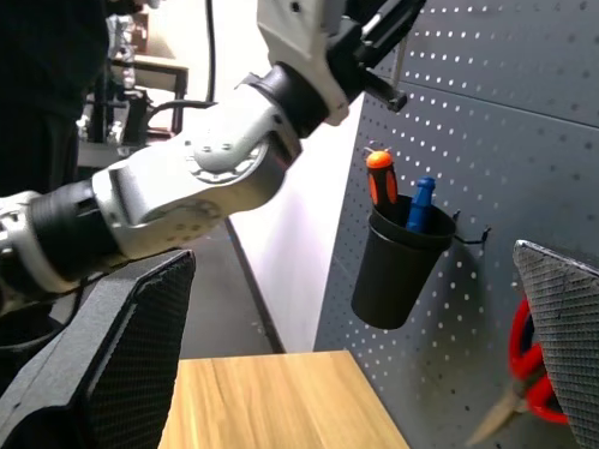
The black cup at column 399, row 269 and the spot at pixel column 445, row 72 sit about 8.8 inches from each other.
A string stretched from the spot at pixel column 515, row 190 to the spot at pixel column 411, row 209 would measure 3.9 inches.
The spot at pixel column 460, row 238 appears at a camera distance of 18.7 inches.
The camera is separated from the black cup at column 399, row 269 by 17.0 inches.
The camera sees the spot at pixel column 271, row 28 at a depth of 10.6 inches.
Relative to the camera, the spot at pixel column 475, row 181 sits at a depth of 17.8 inches.
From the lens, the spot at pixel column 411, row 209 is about 18.2 inches away.
